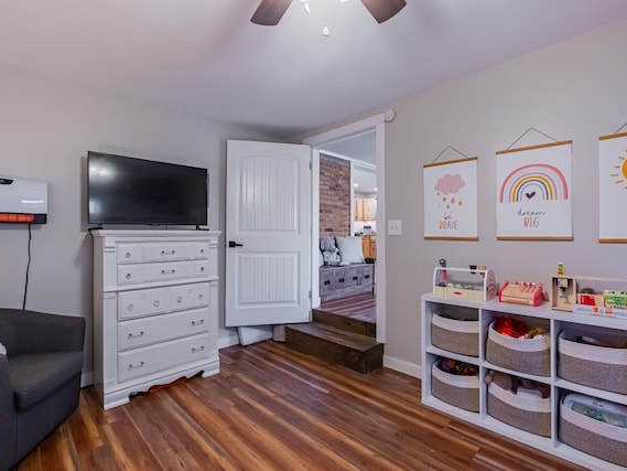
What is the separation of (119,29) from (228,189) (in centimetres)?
161

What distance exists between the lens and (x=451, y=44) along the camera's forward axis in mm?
1959

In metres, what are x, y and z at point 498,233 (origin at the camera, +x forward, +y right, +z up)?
(2.21, 1.24, 0.02)

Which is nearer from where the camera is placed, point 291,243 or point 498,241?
point 498,241

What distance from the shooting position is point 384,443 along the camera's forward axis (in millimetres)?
1792

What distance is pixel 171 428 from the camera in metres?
1.93

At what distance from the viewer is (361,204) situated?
8548 millimetres

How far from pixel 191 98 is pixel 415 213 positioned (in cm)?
208

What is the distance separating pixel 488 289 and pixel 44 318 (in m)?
2.82

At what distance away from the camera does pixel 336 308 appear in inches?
145

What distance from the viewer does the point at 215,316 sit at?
2.75m

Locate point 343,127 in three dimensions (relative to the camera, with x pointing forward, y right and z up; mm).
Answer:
(3162, 285, 1046)

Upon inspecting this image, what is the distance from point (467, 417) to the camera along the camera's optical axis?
6.57 feet

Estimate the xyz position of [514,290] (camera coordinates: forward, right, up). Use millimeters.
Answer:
(1975, 1202, -331)

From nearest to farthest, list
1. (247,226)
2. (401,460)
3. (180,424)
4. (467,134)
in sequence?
(401,460), (180,424), (467,134), (247,226)

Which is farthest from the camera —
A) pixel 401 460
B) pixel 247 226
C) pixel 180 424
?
pixel 247 226

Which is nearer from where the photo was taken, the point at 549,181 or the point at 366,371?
the point at 549,181

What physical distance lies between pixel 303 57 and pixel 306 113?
95 centimetres

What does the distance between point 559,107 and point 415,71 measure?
2.95ft

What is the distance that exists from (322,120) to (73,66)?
2005mm

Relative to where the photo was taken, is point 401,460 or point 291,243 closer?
point 401,460

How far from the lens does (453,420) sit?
2.02 m

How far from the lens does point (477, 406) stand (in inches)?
79.1
